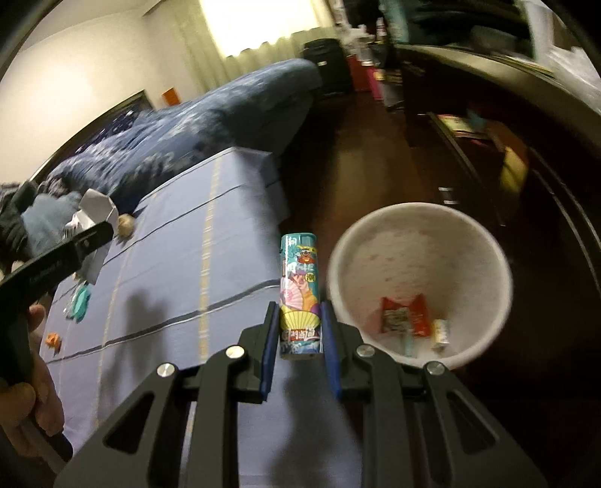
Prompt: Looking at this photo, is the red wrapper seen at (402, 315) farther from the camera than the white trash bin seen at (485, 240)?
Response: yes

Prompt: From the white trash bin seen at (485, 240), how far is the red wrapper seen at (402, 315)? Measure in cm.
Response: 23.5

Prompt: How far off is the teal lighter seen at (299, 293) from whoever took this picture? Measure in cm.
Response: 12.6

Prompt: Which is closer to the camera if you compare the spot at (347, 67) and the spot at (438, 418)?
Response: spot at (438, 418)

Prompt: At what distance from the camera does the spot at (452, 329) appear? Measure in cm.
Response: 33.8

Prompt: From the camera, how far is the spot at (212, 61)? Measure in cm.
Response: 216.7

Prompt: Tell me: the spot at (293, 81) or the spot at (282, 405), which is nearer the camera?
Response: spot at (282, 405)

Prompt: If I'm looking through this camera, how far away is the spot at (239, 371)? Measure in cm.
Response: 7.1

